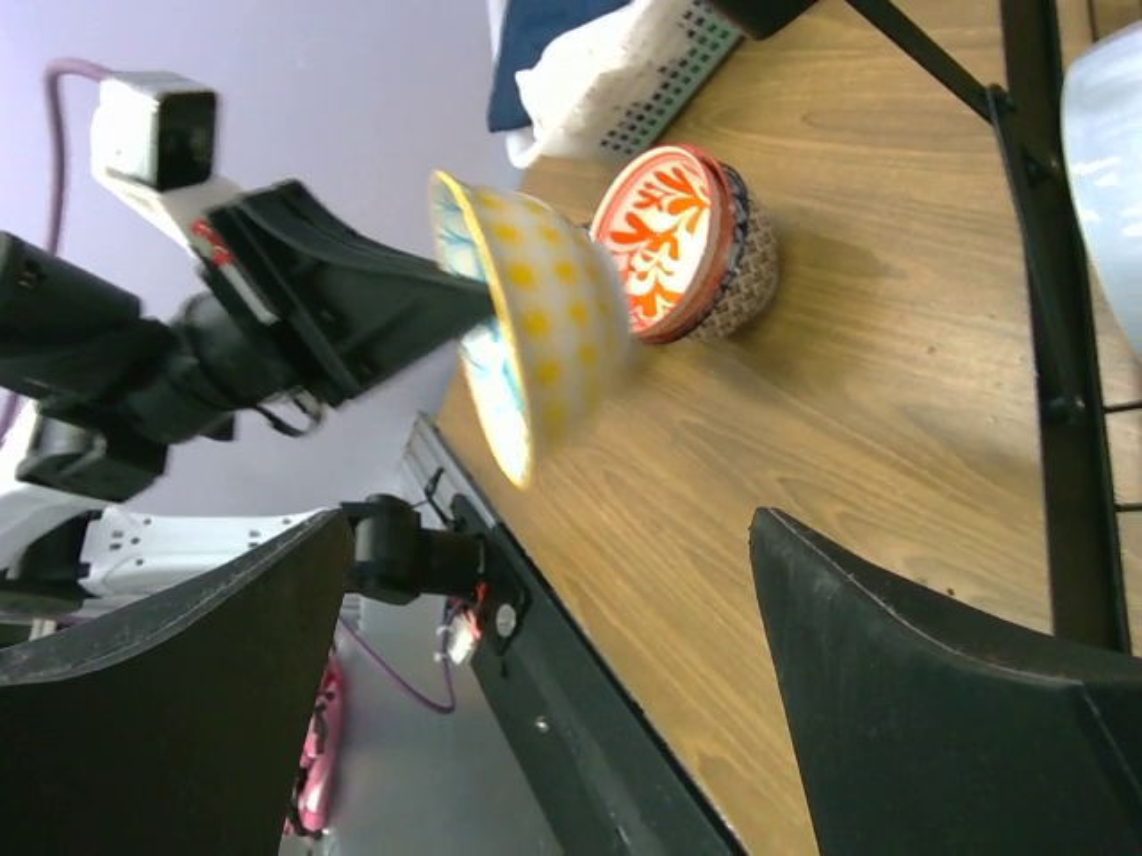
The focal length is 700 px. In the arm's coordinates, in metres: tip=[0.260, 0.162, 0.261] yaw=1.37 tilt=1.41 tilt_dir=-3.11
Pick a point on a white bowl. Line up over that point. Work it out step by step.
White bowl: at (1103, 79)
Where the gripper would land: (1058, 619)
Gap right in the image: about 0.095 m
Gap up in the image: about 0.123 m
Image right, in the arm's axes = (cos(yaw), sin(yaw)) = (cos(1.37), sin(1.37)) = (0.199, 0.980)
Image up, in the arm's axes = (-sin(yaw), cos(yaw)) = (-0.980, 0.199)
Move = gap right * image right + gap up * image up = 0.095 * (0.199, 0.980) + 0.123 * (-0.980, 0.199) = (-0.102, 0.118) m
Target = tip + move = (0.260, 0.162) + (-0.102, 0.118) = (0.158, 0.280) m
Distance to move = sqrt((-0.102)^2 + 0.118^2) = 0.156 m
Lined up already (within 0.02 m)? 0.156 >= 0.02, so no
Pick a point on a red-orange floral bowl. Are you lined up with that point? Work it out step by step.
Red-orange floral bowl: at (661, 213)
Where the gripper would land: (1058, 619)
Gap right in the image: about -0.138 m
Gap up in the image: about 0.272 m
Image right, in the arm's axes = (cos(yaw), sin(yaw)) = (cos(1.37), sin(1.37)) = (0.199, 0.980)
Image up, in the arm's axes = (-sin(yaw), cos(yaw)) = (-0.980, 0.199)
Move = gap right * image right + gap up * image up = -0.138 * (0.199, 0.980) + 0.272 * (-0.980, 0.199) = (-0.294, -0.081) m
Target = tip + move = (0.260, 0.162) + (-0.294, -0.081) = (-0.034, 0.081) m
Distance to move = sqrt((-0.294)^2 + (-0.081)^2) = 0.305 m
Lined up (within 0.02 m)? 0.305 >= 0.02, so no
